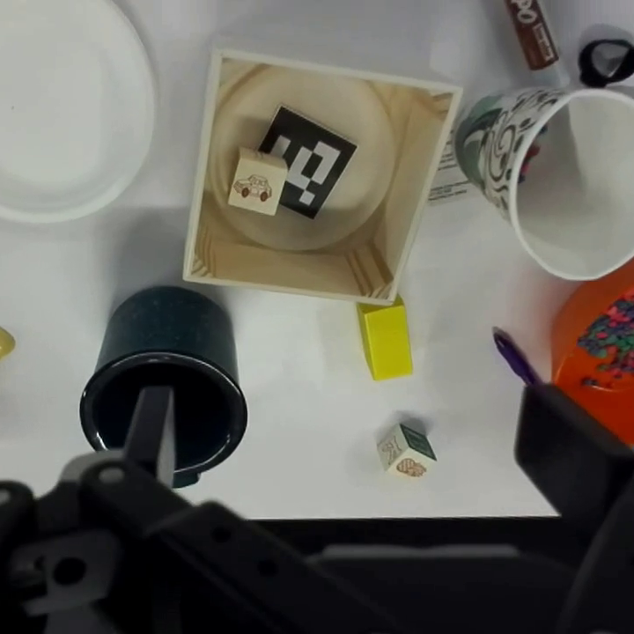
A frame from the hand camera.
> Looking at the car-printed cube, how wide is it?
2.9 centimetres
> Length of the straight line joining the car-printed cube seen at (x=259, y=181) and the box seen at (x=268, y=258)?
5.9 centimetres
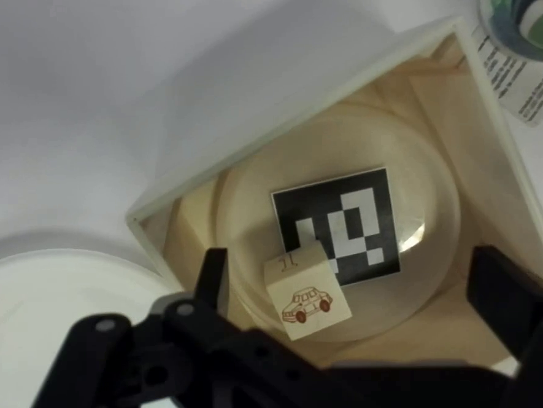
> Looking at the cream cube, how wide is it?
3.1 centimetres
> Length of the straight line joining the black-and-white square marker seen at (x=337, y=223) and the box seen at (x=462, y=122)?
6.9 centimetres
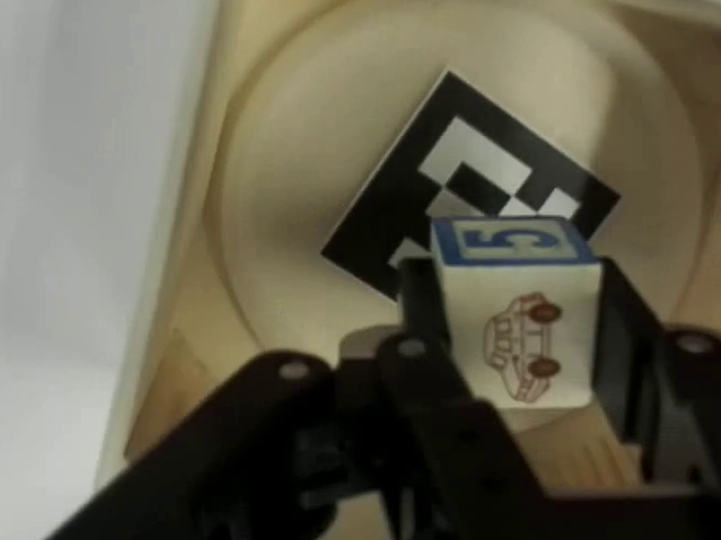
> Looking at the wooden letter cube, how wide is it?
2.9 centimetres
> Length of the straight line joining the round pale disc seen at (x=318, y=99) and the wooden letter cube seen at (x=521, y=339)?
7.2 centimetres
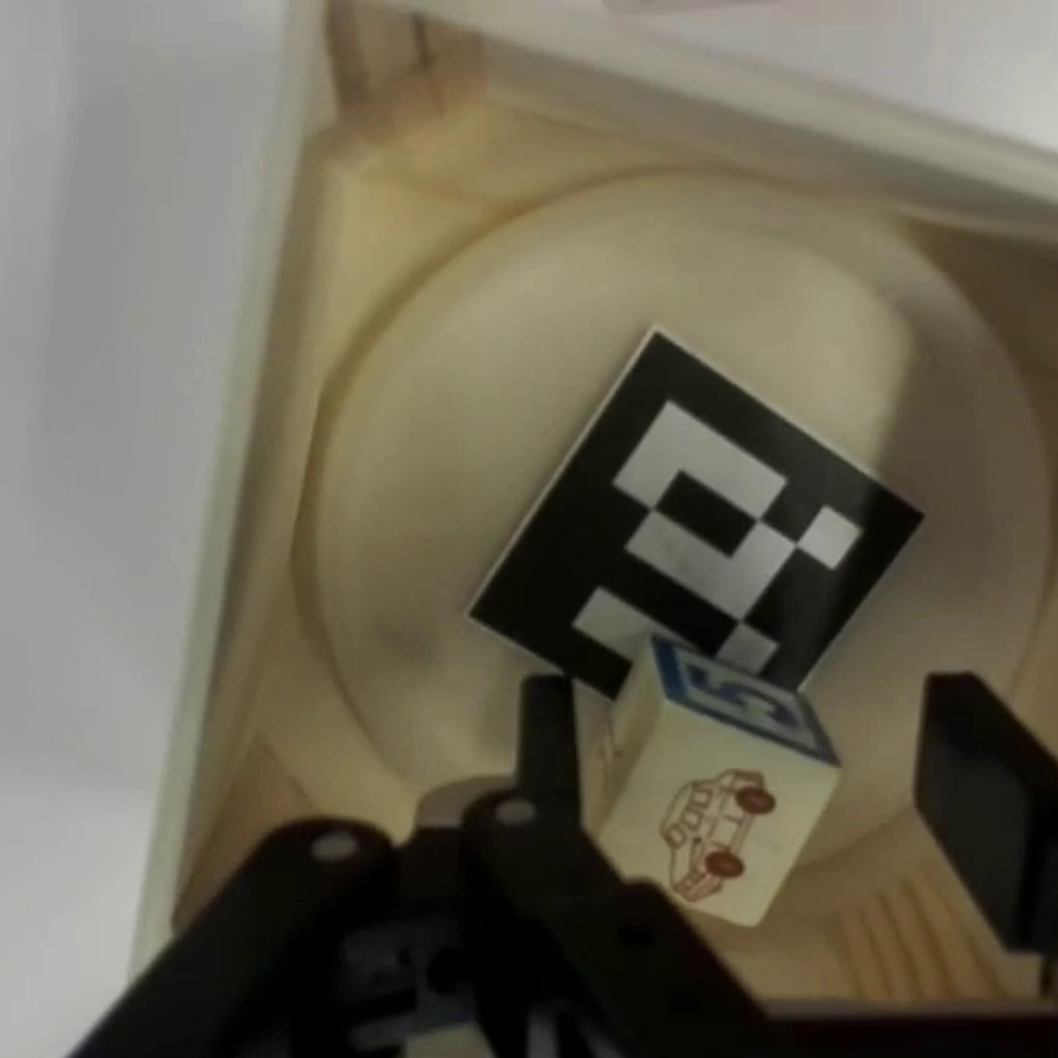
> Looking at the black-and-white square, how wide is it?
5.3 centimetres
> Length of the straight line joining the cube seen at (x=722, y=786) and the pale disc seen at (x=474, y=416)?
6.6 centimetres
